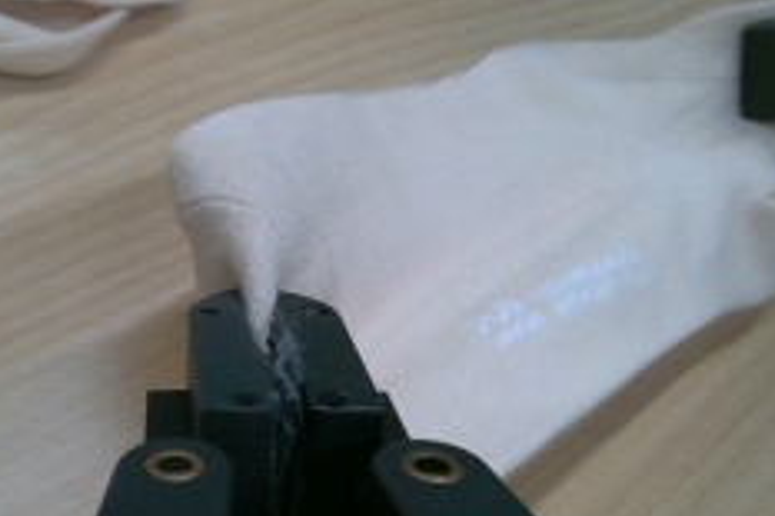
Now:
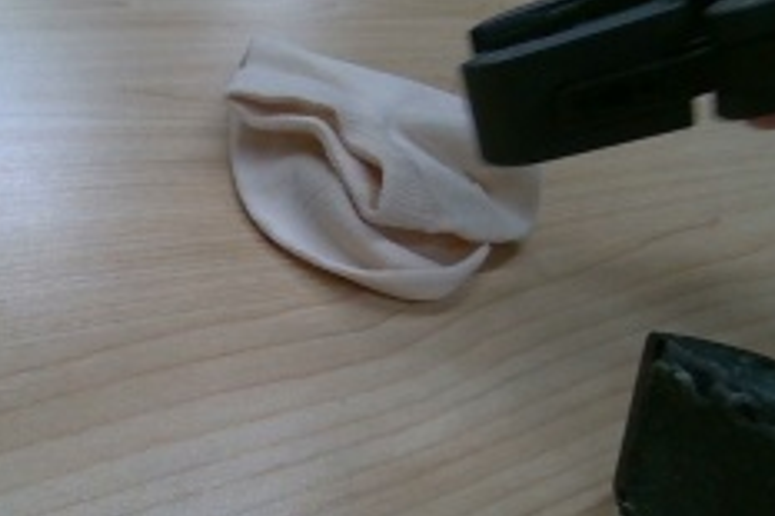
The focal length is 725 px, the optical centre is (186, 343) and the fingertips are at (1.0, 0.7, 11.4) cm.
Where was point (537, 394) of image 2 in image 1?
[158, 155]
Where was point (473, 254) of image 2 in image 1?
[100, 20]
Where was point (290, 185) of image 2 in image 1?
out of view
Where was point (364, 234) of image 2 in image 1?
out of view
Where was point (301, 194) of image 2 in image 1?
out of view
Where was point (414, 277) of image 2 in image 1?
[20, 49]
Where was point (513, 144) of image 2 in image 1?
out of view
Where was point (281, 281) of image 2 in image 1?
out of view
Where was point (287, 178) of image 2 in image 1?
out of view
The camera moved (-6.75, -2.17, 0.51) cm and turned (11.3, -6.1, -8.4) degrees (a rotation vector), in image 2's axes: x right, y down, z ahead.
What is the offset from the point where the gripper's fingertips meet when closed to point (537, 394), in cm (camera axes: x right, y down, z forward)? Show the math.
In image 1: (158, 155)
Lens distortion: small
With the camera's turn undone = (158, 155) rotated by (-11.3, 6.1, 8.4) degrees = (252, 305)
Shift in x = 252 - 537 = -285 px
Pixels from centre = 252 - 186 = 66 px
Depth = (focal length * move right - pixels from centre * move ahead) / shift = (725 * (-6.75) - 66 * 0.51) / (-285) = (-4893.75 - 33.66) / (-285) = -4927.41 / (-285) = 17.3 cm
Right of the camera = (x - centre x) * depth / focal length = (537 - 186) * 17.3 / 725 = 8.4 cm
Down from the camera = (y - centre y) * depth / focal length = (394 - 343) * 17.3 / 725 = 1.2 cm
From the fingertips = (right, down, depth) - fingertips = (8.4, 1.2, 17.3) - (1.0, 0.7, 11.4) = (7.4, 0.5, 5.9) cm
Between the fingers? no
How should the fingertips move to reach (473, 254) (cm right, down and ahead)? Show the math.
In image 1: (100, 20)
Lens distortion: small
With the camera's turn undone = (100, 20) rotated by (-11.3, 6.1, 8.4) degrees = (215, 177)
Shift in x = 215 - 473 = -258 px
Pixels from centre = 215 - 186 = 29 px
Depth = (focal length * move right - pixels from centre * move ahead) / shift = (725 * (-6.75) - 29 * 0.51) / (-258) = (-4893.75 - 14.79) / (-258) = -4908.54 / (-258) = 19.0 cm
Right of the camera = (x - centre x) * depth / focal length = (473 - 186) * 19.0 / 725 = 7.5 cm
Down from the camera = (y - centre y) * depth / focal length = (254 - 343) * 19.0 / 725 = -2.3 cm
From the fingertips = (right, down, depth) - fingertips = (7.5, -2.3, 19.0) - (1.0, 0.7, 11.4) = (6.5, -3.0, 7.6) cm
Between the fingers? no
